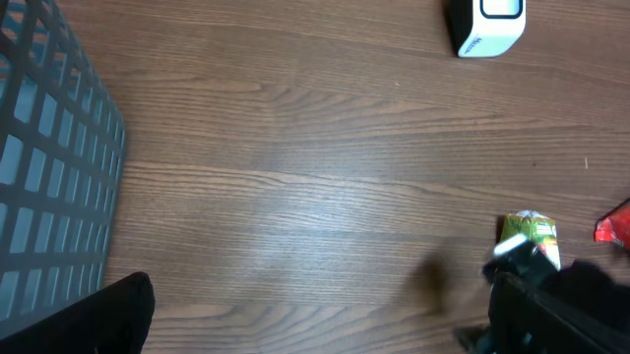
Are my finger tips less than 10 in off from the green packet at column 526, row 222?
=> no
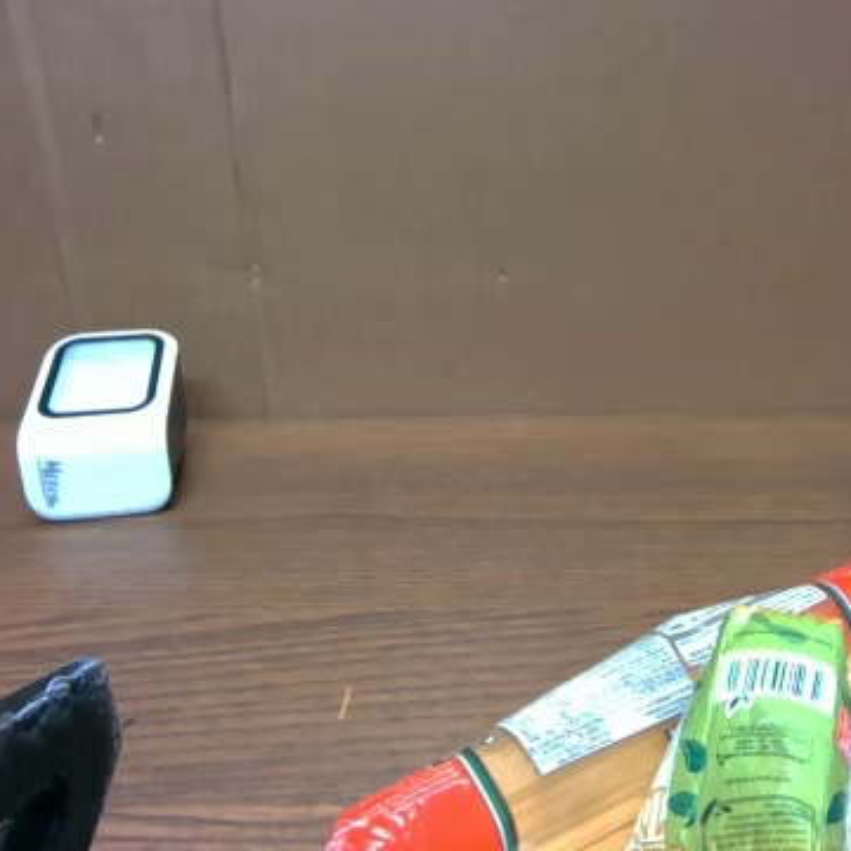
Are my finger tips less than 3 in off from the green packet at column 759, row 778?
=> no
